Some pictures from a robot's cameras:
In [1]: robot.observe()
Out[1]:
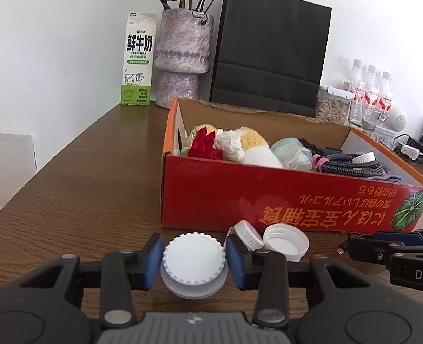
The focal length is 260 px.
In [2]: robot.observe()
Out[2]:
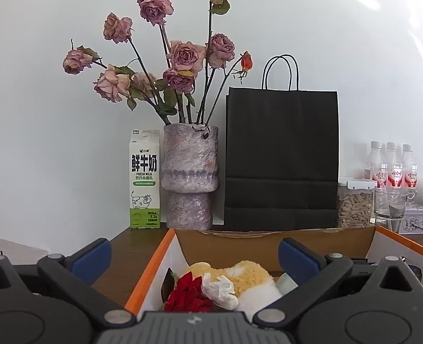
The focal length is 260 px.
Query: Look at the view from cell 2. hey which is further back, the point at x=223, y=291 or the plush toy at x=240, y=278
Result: the plush toy at x=240, y=278
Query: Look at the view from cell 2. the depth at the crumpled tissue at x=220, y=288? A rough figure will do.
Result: ~8 inches
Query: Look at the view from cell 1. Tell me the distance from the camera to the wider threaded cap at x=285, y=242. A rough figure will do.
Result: ~8 inches
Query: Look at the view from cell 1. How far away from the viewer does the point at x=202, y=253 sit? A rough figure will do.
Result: ~5 inches
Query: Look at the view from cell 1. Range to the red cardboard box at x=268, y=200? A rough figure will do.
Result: ~9 inches
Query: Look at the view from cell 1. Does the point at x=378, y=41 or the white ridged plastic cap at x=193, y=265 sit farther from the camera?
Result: the point at x=378, y=41
